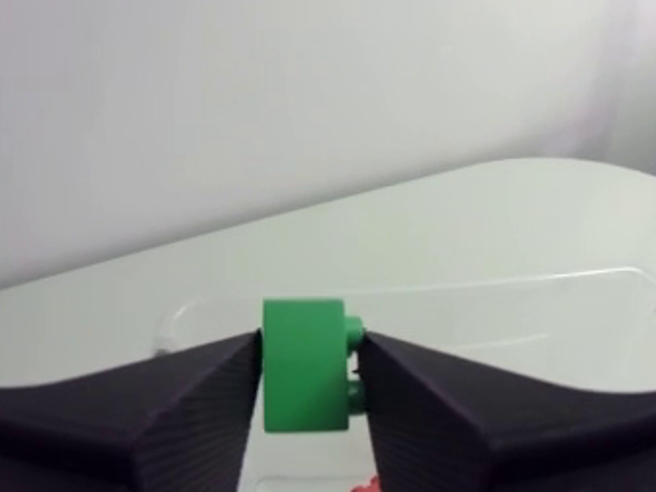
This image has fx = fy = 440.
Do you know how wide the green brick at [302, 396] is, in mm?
20mm
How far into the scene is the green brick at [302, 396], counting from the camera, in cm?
9.5cm
